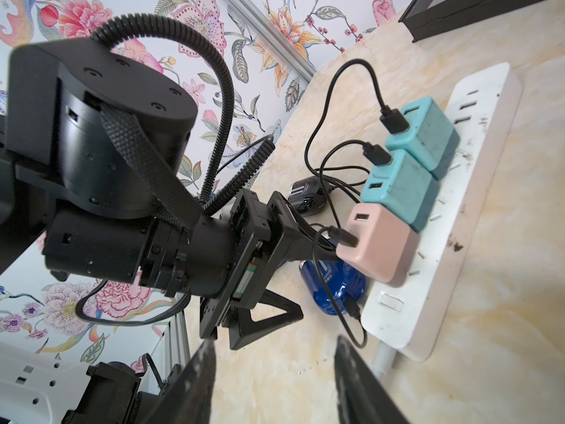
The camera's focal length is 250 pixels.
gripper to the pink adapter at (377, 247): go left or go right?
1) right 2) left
1
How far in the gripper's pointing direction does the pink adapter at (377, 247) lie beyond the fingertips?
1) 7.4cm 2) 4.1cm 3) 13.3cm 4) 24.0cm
1
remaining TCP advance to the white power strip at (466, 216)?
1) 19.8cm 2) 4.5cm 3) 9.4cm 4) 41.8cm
3
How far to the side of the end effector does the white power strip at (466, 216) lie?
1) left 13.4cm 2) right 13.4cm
2
